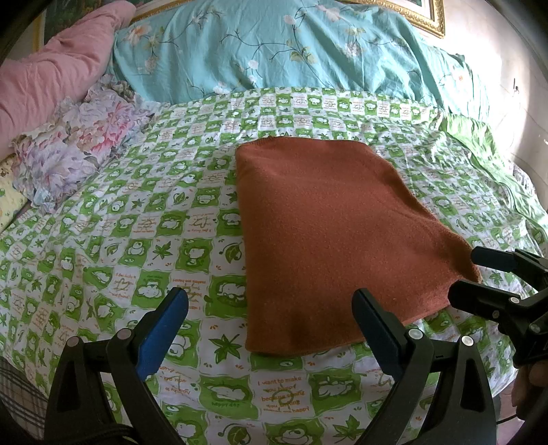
**Question:** Tell me the distance between the green-and-white checked bedsheet at (136, 223) and the rust-orange fleece cloth at (325, 233). In mm, please. A rough figure will do. Digits only.
**Answer:** 242

**Question:** distance camera the green-and-white checked bedsheet at (136, 223)
In mm, please. A rough figure will do. Digits only.
**Answer:** 250

**Question:** Could you check if the rust-orange fleece cloth at (325, 233) is closer to the camera than 370 mm?
**Answer:** Yep.

